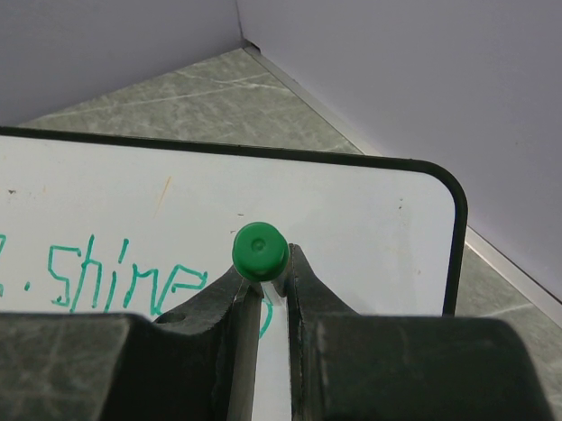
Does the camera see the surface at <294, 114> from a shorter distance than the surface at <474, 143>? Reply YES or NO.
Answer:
NO
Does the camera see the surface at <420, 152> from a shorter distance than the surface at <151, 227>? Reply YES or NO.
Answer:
NO
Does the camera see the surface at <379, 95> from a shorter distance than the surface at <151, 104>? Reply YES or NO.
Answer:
YES
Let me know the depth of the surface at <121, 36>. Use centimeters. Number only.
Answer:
61.2
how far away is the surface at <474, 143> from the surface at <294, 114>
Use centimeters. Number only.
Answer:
26.8
